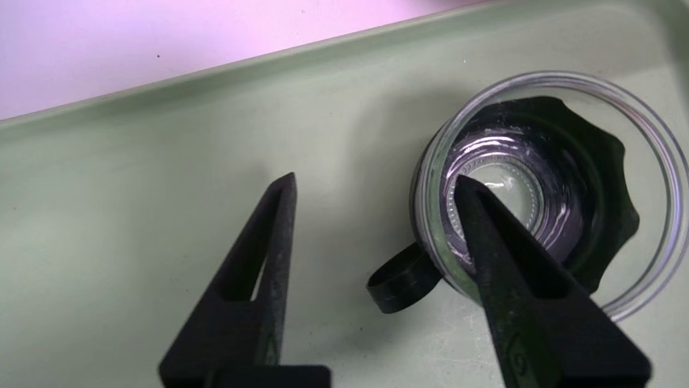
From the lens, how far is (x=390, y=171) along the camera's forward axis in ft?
0.519

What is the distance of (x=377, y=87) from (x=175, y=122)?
0.289 ft

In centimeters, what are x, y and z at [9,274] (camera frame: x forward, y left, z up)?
(15.2, 13.9, -3.3)

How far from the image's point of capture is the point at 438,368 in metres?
0.150

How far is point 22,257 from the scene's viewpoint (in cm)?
15.3

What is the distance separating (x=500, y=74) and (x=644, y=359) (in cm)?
12.7

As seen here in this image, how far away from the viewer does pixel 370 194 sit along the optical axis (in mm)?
157

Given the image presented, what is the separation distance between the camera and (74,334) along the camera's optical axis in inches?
5.91

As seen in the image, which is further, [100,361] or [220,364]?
[100,361]

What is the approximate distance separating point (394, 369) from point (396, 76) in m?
0.123

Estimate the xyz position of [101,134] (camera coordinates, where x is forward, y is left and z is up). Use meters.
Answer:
(0.159, 0.104, 0.026)

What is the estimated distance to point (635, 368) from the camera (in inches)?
2.62

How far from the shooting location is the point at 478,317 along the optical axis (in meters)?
0.153

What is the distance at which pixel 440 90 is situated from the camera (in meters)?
0.162

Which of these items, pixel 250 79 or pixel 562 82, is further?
pixel 250 79

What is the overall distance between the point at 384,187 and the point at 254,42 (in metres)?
0.086

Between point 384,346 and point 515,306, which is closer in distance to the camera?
point 515,306

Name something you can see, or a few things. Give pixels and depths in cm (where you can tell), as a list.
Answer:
- black loop handle (399, 283): 12.2 cm
- clear glass cup (587, 161)
